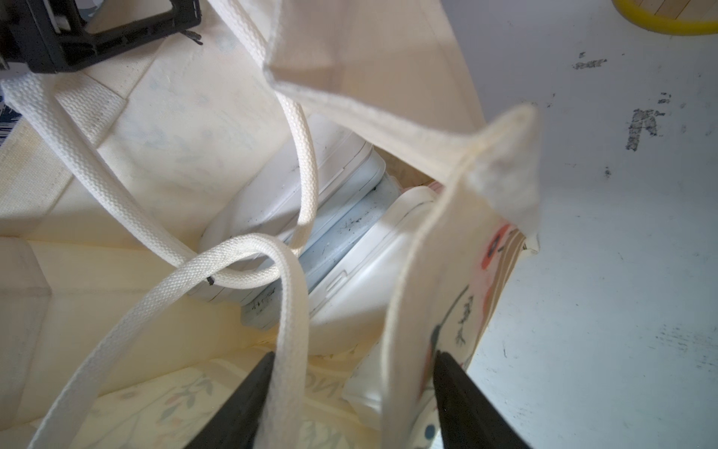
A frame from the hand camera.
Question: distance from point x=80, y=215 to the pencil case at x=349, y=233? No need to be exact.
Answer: 19 cm.

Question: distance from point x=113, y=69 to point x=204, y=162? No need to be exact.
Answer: 8 cm.

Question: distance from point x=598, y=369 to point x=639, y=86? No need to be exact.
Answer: 29 cm.

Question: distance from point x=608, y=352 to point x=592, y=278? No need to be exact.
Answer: 7 cm.

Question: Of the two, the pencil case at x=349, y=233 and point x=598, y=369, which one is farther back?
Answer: Point x=598, y=369.

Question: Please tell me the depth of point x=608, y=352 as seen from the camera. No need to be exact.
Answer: 25 cm.

